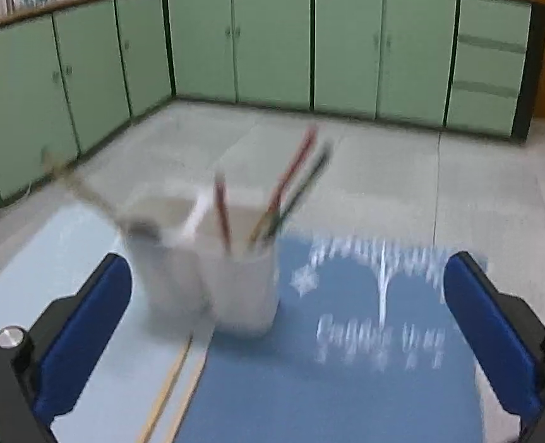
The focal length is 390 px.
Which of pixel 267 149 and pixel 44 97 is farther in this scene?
pixel 267 149

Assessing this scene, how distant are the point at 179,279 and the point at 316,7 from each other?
1796mm

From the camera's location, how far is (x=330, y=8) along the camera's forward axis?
1.71 metres

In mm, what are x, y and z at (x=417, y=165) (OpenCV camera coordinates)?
(654, -236, 1646)

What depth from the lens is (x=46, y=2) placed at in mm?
1692

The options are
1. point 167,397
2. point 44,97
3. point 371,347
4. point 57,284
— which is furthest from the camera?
point 44,97

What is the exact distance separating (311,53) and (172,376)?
1.88m

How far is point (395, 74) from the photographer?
5.858 ft

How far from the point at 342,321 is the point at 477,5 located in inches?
68.04

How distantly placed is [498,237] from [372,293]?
105.4 cm

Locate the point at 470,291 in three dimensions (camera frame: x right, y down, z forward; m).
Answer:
(0.054, 0.021, 0.096)

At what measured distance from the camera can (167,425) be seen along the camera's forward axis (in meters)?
0.30

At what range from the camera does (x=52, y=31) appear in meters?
1.35

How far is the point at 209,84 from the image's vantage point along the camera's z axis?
7.375ft

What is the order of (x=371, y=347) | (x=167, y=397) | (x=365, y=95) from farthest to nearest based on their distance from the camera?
(x=365, y=95), (x=371, y=347), (x=167, y=397)

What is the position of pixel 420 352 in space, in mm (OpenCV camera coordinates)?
(143, 136, 351)

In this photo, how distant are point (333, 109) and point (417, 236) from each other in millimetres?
1037

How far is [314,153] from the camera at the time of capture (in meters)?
1.78

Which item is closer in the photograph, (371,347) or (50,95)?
(371,347)

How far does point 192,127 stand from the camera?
2071 millimetres

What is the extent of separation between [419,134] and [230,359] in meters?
1.84

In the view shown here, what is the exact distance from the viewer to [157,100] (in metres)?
2.23

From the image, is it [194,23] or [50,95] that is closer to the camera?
[50,95]
